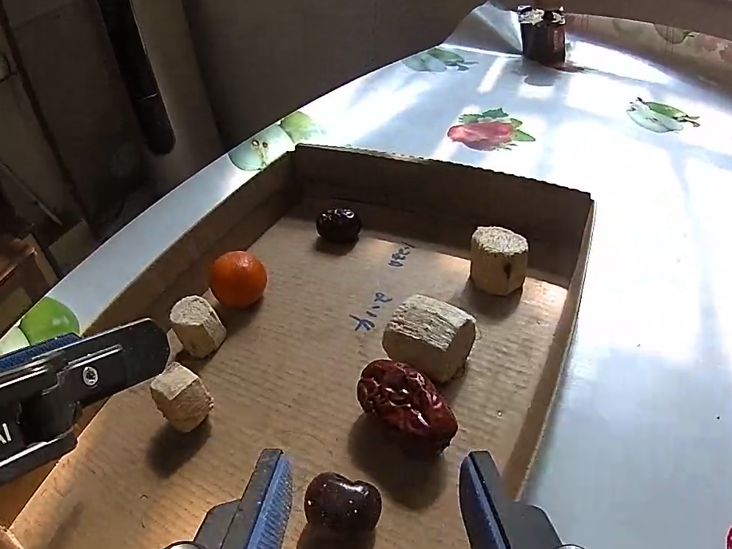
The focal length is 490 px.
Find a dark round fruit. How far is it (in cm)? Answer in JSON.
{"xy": [342, 503], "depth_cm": 16.0}
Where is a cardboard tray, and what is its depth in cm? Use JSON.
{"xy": [572, 295], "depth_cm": 21.1}
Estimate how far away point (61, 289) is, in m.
0.271
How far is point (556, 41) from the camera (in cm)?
49.3
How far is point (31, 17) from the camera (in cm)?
116.5
